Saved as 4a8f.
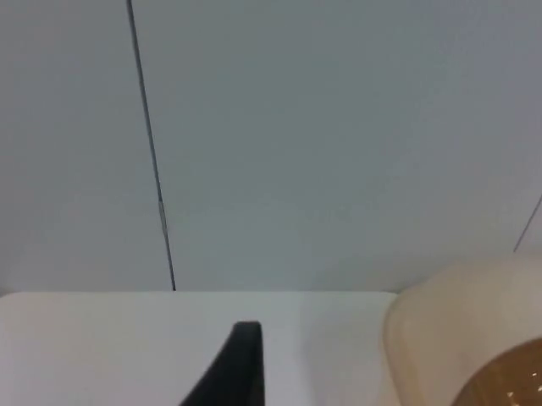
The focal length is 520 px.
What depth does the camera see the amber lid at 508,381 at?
12.7 in from the camera.
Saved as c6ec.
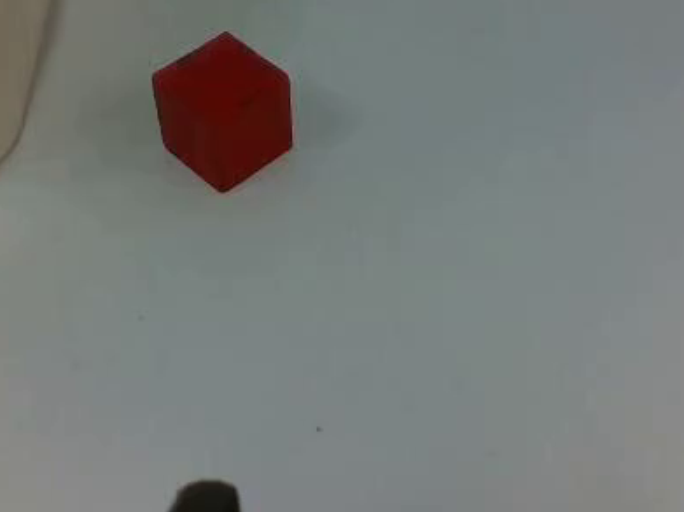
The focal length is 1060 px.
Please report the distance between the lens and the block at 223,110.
Roughly 19.9 in.
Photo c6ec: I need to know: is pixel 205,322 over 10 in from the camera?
Yep
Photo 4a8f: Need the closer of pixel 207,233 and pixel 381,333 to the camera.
The nearer one is pixel 381,333.
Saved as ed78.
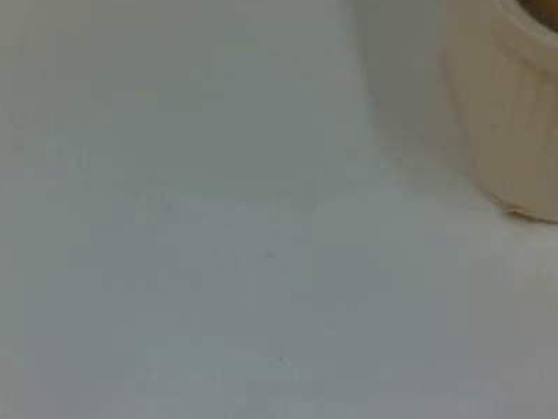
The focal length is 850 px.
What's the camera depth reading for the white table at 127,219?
It's roughly 21.0 in from the lens.
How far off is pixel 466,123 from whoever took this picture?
22.9 in, roughly.
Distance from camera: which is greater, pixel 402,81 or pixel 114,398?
Pixel 402,81, it's more distant.
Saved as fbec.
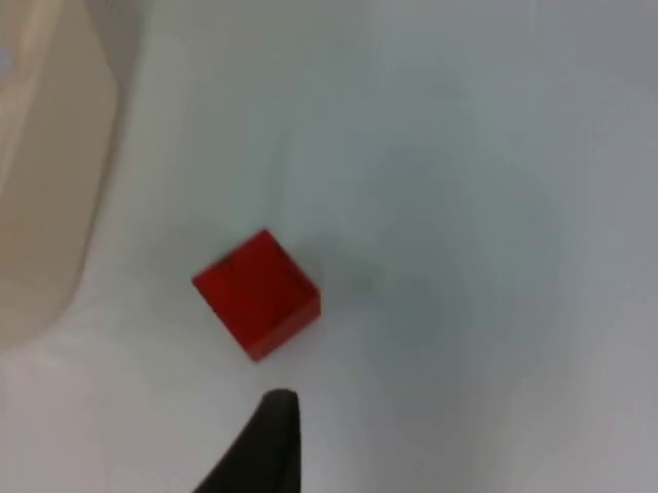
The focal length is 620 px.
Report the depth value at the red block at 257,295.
That's 12.7 in.
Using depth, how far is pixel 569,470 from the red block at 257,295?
Roughly 7.4 in in a straight line.
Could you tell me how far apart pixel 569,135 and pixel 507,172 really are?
Roughly 2.1 in.
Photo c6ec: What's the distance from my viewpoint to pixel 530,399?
The camera is 17.8 in from pixel 530,399.
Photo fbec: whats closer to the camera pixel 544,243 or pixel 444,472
pixel 444,472
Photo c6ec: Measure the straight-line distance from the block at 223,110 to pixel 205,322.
The distance is about 4.0 in.
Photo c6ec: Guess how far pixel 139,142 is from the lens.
Somewhere near 22.1 in.
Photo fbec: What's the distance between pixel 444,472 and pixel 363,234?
That's roughly 5.8 in.
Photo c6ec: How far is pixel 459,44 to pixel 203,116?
Around 7.1 in.
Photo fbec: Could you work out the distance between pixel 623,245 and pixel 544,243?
Around 1.9 in, point to point.
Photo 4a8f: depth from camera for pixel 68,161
Looks like 19.3 in.
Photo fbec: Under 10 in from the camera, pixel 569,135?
Nope
